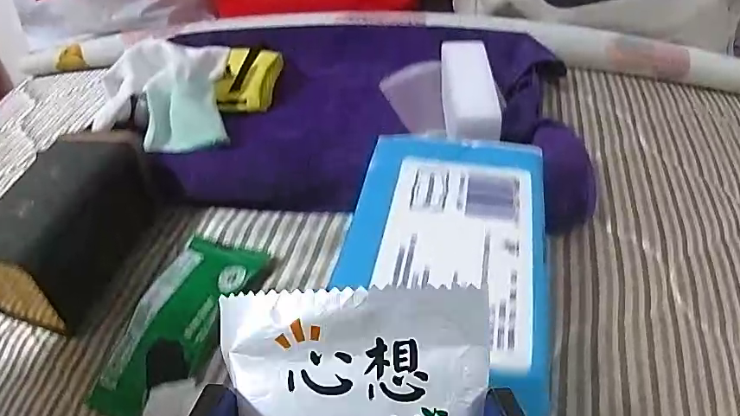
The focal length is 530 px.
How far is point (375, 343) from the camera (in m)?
0.115
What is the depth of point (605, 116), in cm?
38.4
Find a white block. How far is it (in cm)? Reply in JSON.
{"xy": [469, 88], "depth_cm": 31.0}
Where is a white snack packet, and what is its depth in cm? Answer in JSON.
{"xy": [359, 389], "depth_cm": 11.4}
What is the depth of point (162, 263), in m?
0.316
